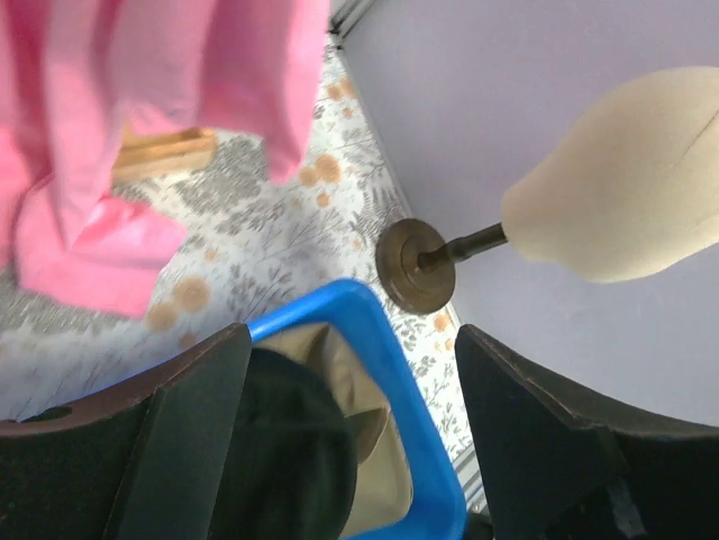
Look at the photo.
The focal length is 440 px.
What's the z-distance of the surface at (x=612, y=339) from the camera (millimeters)? about 619 mm
How far would I have to move to get from the surface at (x=464, y=129) to the surface at (x=611, y=297) in a straight line (millimeters)? about 327 mm
depth of the surface at (x=464, y=129)
In millimeters, please. about 678 mm
Between the surface at (x=635, y=45) and the surface at (x=612, y=339), what's the distance (millimeters)? about 378 mm
Find the distance between the surface at (x=635, y=45) and the camera. In millimeters, please. about 495 mm
Seen from the camera, which is farther off, the surface at (x=611, y=297) or the surface at (x=220, y=264)? the surface at (x=611, y=297)
distance from camera to the surface at (x=579, y=273) (millimeters)? about 501 mm
